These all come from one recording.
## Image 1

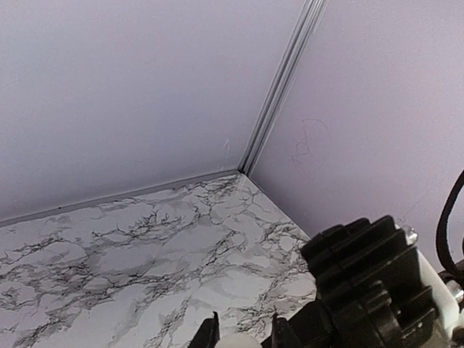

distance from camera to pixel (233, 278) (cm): 52.5
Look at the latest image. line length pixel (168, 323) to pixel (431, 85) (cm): 66.7
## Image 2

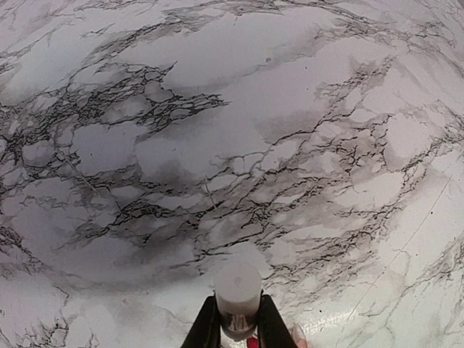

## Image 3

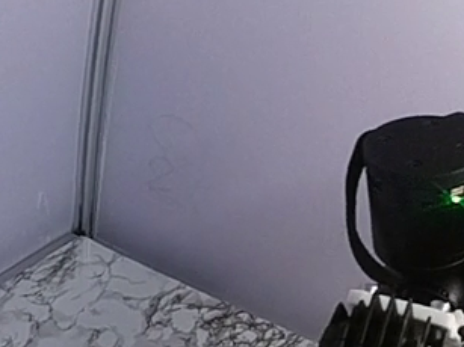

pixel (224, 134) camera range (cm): 76.7
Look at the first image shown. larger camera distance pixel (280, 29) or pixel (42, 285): pixel (280, 29)
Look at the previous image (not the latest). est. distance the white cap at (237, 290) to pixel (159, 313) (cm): 11.2
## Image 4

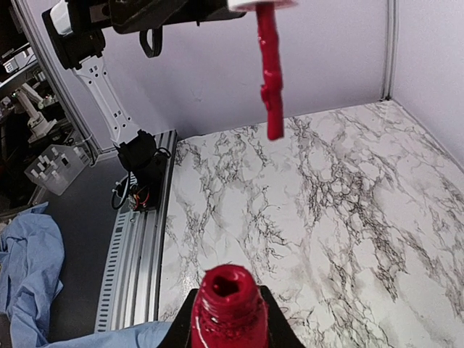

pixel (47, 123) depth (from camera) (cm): 110.8
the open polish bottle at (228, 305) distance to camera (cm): 6.1
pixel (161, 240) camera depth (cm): 48.4
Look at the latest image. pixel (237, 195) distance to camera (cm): 53.1
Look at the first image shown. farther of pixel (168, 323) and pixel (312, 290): pixel (312, 290)
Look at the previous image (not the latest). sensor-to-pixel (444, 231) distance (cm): 21.4
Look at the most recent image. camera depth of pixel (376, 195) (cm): 44.2
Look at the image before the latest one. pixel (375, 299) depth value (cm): 13.4
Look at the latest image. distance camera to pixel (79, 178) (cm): 71.9
